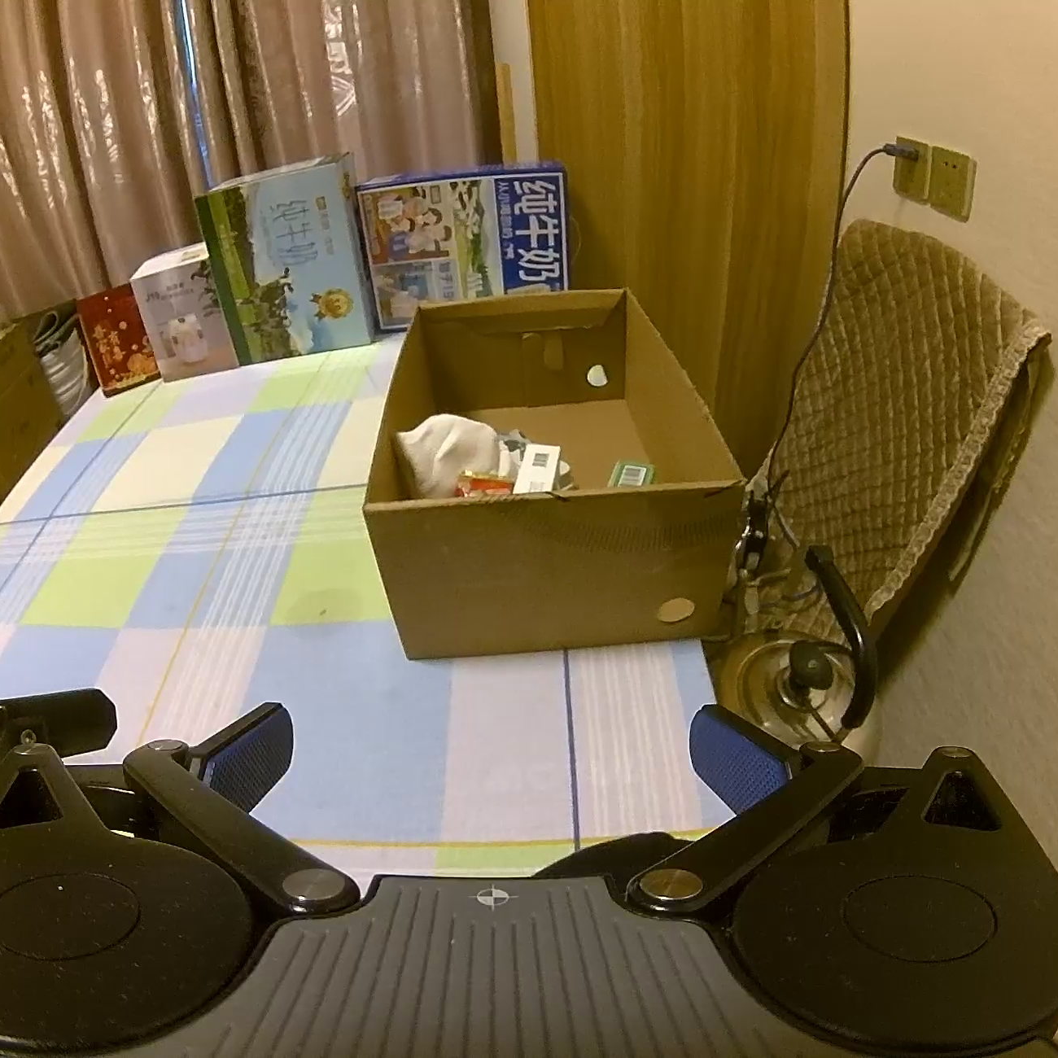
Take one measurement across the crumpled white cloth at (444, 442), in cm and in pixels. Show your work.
Physical size: about 4.9 cm
Opposite edges: (431, 416), (461, 476)
Apparent size = sqrt((461 - 431)^2 + (476 - 416)^2) = 67 px
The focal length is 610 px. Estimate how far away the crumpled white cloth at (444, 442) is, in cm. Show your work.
Distance = focal length * physical size / apparent size = 610 * 4.9 / 67 = 44.6 cm
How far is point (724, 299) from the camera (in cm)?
89.0
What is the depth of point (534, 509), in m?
0.324
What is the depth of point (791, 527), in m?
0.934
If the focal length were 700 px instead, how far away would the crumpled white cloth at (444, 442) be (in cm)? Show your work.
Distance = focal length * physical size / apparent size = 700 * 4.9 / 67 = 51.2 cm
